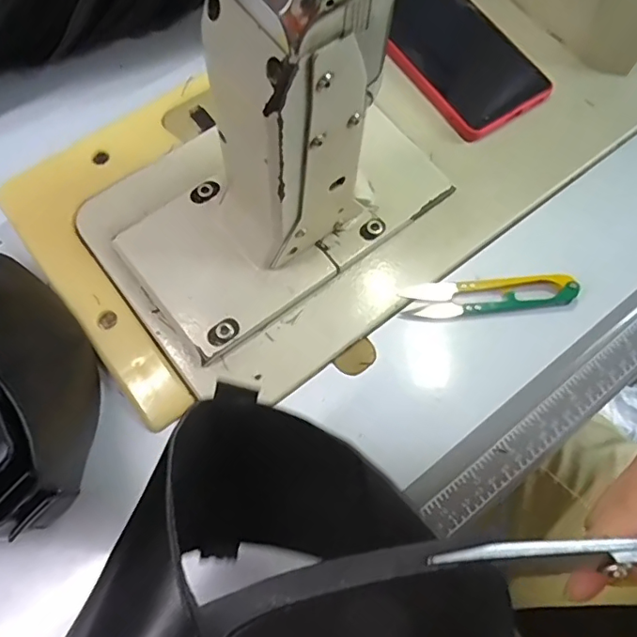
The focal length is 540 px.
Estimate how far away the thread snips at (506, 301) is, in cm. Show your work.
Edge pixels: (408, 306), (580, 289)
True size ~ 10.5 cm
Size in the image = sqrt((580 - 408)**2 + (306 - 289)**2) = 173 px
Depth = focal length * true size / size in the image = 540 * 10.5 / 173 = 32.8 cm
